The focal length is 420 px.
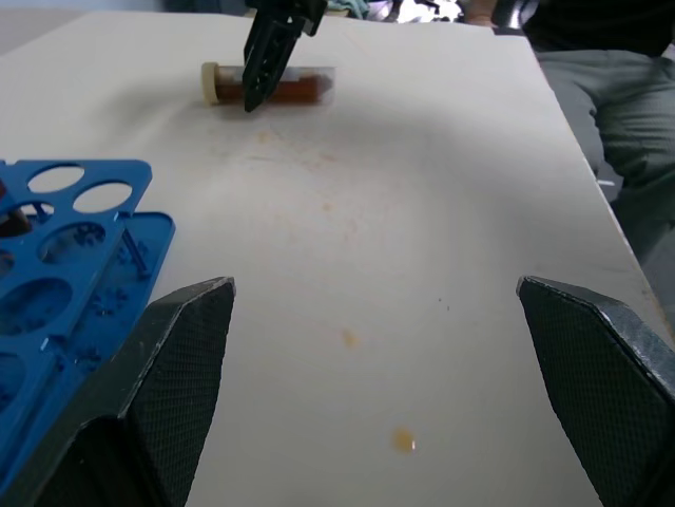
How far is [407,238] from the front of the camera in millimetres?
247

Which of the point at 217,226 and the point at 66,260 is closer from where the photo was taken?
the point at 66,260

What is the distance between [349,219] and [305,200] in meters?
0.036

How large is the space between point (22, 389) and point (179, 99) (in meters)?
0.328

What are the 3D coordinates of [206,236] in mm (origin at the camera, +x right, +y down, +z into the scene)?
(-81, -11, 253)

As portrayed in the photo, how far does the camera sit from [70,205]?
206mm

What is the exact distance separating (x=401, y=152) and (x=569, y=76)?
0.800m

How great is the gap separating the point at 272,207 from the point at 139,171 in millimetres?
82

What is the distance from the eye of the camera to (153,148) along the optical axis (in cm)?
33.3

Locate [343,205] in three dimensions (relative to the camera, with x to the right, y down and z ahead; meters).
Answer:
(0.002, -0.032, 0.272)

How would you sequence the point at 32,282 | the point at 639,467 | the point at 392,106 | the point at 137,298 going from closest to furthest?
the point at 639,467, the point at 32,282, the point at 137,298, the point at 392,106

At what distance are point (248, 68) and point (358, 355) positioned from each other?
272 mm

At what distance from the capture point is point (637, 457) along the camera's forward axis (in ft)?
0.204

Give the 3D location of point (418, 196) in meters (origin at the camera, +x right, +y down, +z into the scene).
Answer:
(0.052, -0.038, 0.277)

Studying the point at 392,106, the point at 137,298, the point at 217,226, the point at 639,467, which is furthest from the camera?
the point at 392,106

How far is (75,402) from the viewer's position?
57mm

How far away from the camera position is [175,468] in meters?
0.067

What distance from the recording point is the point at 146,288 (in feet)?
0.699

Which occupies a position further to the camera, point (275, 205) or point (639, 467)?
point (275, 205)

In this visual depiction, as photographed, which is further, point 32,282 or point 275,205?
point 275,205

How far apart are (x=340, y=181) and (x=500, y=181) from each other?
11.2 cm

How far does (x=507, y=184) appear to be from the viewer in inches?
11.40

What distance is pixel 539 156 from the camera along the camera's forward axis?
0.317 m
